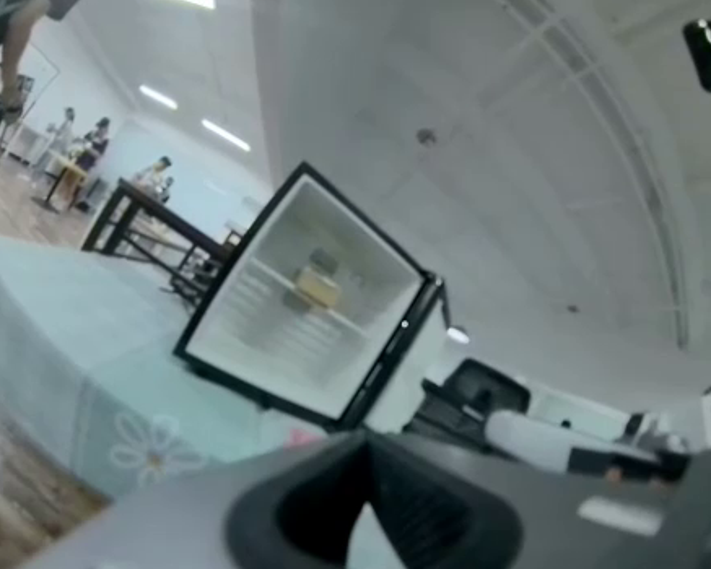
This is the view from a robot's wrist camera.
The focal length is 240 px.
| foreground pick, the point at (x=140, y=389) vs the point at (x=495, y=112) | point at (x=140, y=389) |
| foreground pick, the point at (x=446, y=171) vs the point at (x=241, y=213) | point at (x=446, y=171) |
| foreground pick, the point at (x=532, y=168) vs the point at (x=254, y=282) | point at (x=254, y=282) |
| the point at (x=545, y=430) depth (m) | 0.10 |
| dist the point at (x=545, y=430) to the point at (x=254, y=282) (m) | 0.66 |
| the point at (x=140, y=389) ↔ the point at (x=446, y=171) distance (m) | 3.27 |
